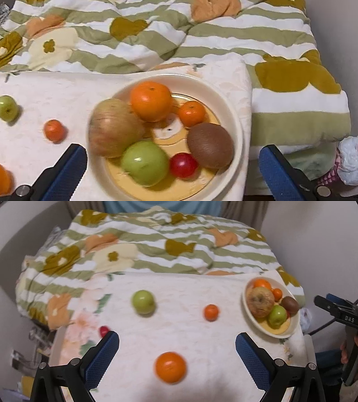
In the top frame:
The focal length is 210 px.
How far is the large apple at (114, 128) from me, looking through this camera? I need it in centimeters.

21.4 cm, roughly.

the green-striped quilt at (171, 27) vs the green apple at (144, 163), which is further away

It's the green-striped quilt.

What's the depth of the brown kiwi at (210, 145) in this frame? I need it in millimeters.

Approximately 208 mm.

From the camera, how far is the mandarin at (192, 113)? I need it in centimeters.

Around 25.3 cm.

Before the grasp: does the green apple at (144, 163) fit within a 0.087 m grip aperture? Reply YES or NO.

YES

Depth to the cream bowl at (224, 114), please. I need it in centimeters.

I'd estimate 25.8 cm.

